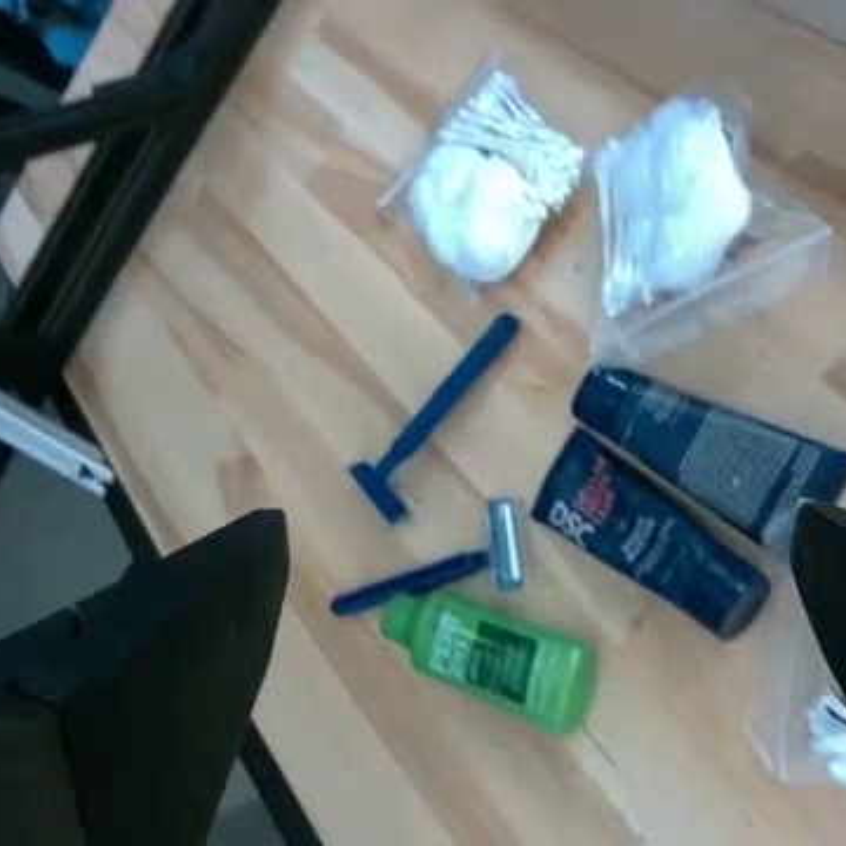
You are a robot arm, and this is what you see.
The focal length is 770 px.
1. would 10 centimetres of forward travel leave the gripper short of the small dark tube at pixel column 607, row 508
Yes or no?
Yes
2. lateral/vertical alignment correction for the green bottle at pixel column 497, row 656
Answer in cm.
Left 0.7 centimetres, down 14.3 centimetres
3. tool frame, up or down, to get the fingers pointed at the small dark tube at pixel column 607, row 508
Down
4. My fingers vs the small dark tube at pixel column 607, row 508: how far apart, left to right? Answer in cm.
Right 3.8 centimetres
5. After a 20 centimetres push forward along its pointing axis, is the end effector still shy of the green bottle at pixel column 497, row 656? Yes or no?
No
